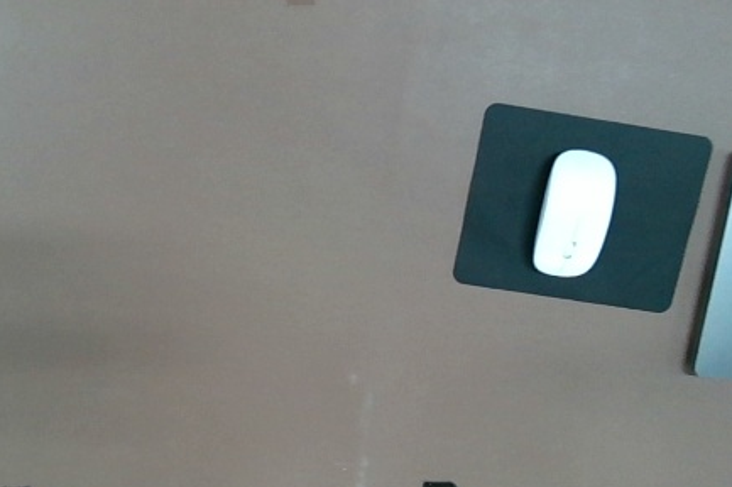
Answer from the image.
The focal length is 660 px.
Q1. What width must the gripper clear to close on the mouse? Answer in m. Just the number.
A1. 0.058

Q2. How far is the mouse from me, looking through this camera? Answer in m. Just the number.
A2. 0.559

